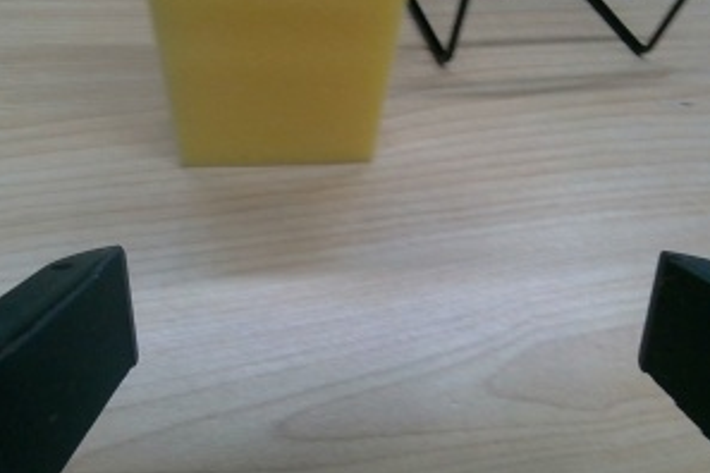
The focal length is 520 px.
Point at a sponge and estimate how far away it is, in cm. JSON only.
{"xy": [276, 48], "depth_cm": 14.8}
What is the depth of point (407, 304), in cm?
16.0
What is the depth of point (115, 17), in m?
0.23
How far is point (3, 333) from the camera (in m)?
0.06
